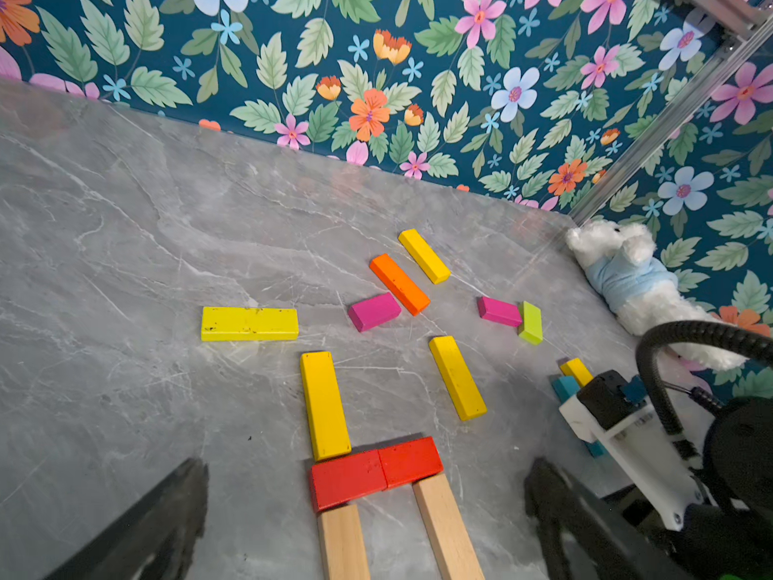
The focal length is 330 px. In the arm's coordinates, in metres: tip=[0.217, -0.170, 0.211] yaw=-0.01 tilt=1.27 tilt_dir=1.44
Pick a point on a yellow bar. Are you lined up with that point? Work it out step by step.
Yellow bar: at (574, 368)
Spot straight below the gripper: (269, 567)
Error right in the image ≈ 0.359 m
Error up in the image ≈ 0.208 m
Image right, in the arm's axes = (cos(yaw), sin(yaw)) = (cos(-0.01), sin(-0.01)) = (1.000, -0.010)
Image up, in the arm's axes = (-sin(yaw), cos(yaw)) = (0.010, 1.000)
Move = error right × image right + error up × image up = 0.359 × (1.000, -0.010) + 0.208 × (0.010, 1.000) = (0.361, 0.204) m
Goal = tip + move = (0.217, -0.170) + (0.361, 0.204) = (0.578, 0.034) m
Distance to move = √(0.361² + 0.204²) = 0.415 m
Lined up (within 0.02 m)? 0.415 ≥ 0.02, so no
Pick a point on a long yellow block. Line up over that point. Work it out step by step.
Long yellow block: at (228, 323)
Spot straight below the gripper: (269, 567)
Error right in the image ≈ -0.077 m
Error up in the image ≈ 0.166 m
Image right, in the arm's axes = (cos(yaw), sin(yaw)) = (cos(-0.01), sin(-0.01)) = (1.000, -0.010)
Image up, in the arm's axes = (-sin(yaw), cos(yaw)) = (0.010, 1.000)
Move = error right × image right + error up × image up = -0.077 × (1.000, -0.010) + 0.166 × (0.010, 1.000) = (-0.075, 0.167) m
Goal = tip + move = (0.217, -0.170) + (-0.075, 0.167) = (0.142, -0.003) m
Distance to move = √((-0.075)² + 0.167²) = 0.183 m
Lined up already (within 0.02 m)? 0.183 ≥ 0.02, so no
